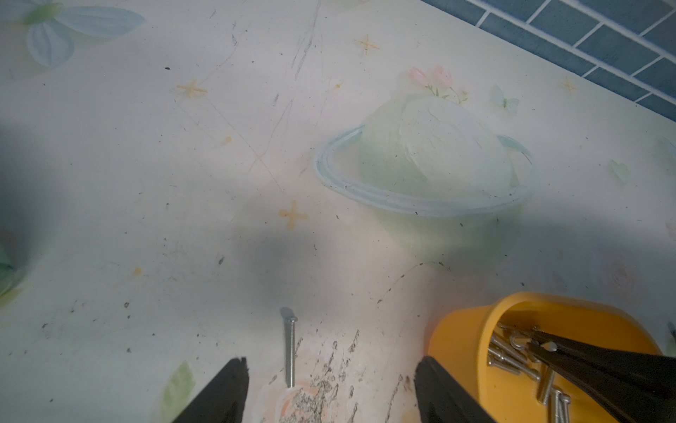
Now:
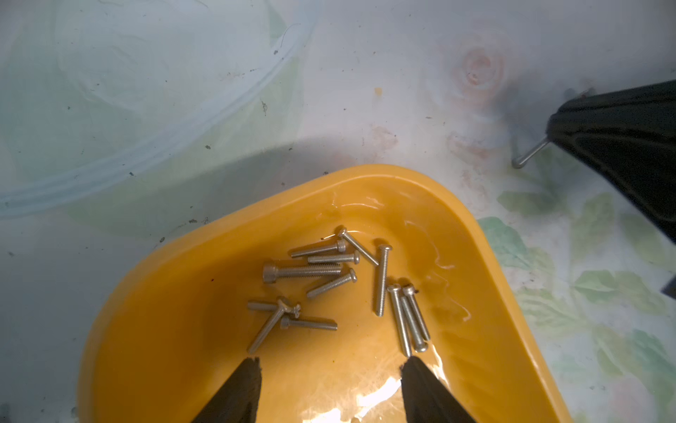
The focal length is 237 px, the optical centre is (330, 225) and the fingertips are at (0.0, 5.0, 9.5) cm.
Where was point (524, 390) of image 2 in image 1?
out of view
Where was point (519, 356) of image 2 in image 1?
out of view
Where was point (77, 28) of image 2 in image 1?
[414, 118]
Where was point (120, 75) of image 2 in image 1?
[427, 155]
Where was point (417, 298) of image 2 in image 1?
[569, 408]
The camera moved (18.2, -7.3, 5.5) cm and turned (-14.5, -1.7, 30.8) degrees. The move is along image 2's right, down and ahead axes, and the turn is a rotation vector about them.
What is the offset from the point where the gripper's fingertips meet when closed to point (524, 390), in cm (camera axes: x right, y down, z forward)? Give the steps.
Match in image 1: out of view, so can't triangulate
Estimated depth ≈ 10.2 cm
Right of the camera ≈ 8.4 cm
Down from the camera ≈ 6.6 cm
From the fingertips = (right, down, depth) - fingertips = (8.4, 6.6, 10.2) - (0.0, 5.0, 9.5) = (8.4, 1.6, 0.7) cm
Would closing now pinch that exact spot? no
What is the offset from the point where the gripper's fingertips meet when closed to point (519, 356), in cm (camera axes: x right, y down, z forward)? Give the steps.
Match in image 1: out of view, so can't triangulate
Estimated depth ≈ 9.7 cm
Right of the camera ≈ 7.8 cm
Down from the camera ≈ 5.0 cm
From the fingertips = (right, down, depth) - fingertips = (7.8, 5.0, 9.7) - (0.0, 5.0, 9.5) = (7.8, 0.0, 0.2) cm
Would closing now pinch that exact spot? no
